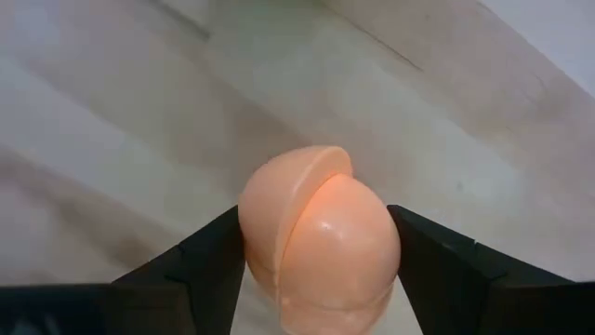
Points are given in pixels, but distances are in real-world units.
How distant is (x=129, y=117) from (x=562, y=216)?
208mm

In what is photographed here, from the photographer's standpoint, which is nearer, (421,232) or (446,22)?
(421,232)

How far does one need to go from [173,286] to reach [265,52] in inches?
3.98

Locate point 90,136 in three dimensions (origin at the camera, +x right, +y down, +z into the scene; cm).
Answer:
(-9.3, -1.4, 13.6)

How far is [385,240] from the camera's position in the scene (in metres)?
0.086

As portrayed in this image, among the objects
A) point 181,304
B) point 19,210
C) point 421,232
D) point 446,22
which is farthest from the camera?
point 19,210

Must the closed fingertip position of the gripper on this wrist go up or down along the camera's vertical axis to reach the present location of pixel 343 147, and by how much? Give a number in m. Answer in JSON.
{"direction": "up", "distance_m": 0.027}

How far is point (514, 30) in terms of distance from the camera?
12.5 centimetres

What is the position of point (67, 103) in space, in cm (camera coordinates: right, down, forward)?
(-10.1, -2.8, 13.3)

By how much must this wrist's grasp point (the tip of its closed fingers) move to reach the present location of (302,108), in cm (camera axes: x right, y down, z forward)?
(-0.8, -4.4, 2.4)

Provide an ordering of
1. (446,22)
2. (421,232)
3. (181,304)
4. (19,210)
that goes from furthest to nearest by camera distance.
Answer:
(19,210)
(446,22)
(421,232)
(181,304)

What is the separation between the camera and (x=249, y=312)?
15.8 centimetres

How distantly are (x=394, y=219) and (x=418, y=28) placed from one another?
3.20 inches

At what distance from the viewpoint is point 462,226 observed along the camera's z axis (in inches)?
5.74

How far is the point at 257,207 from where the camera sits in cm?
8.6

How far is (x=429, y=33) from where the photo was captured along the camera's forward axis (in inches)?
4.93

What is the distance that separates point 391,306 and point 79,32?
0.193 m

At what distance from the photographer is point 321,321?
0.087 m

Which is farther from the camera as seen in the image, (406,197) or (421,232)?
(406,197)

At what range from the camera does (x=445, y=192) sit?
0.465 feet

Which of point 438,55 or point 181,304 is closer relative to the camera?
point 181,304

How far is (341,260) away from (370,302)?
0.058ft

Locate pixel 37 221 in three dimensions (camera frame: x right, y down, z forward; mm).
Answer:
(-125, 26, 146)

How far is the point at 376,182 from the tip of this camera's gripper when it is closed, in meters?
0.043

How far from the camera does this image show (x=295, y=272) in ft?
0.276

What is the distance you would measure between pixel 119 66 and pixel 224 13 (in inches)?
1.99

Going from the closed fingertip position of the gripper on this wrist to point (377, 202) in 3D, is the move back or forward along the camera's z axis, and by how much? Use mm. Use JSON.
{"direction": "back", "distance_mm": 18}
